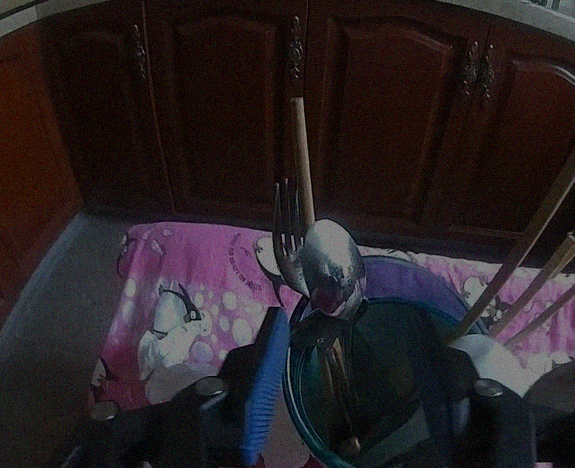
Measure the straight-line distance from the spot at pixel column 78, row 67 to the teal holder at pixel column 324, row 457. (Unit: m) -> 1.097
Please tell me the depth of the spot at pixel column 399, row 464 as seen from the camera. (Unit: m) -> 0.146
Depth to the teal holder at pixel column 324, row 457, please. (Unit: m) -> 0.147
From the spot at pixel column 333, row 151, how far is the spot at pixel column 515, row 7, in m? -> 0.578
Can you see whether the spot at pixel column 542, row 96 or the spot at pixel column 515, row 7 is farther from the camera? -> spot at pixel column 542, row 96
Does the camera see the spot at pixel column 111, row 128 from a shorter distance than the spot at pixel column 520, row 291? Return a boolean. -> false
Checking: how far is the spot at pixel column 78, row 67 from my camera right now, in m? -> 0.841
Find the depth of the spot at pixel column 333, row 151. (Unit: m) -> 0.919
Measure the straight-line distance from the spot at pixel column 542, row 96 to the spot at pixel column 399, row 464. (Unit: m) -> 0.901
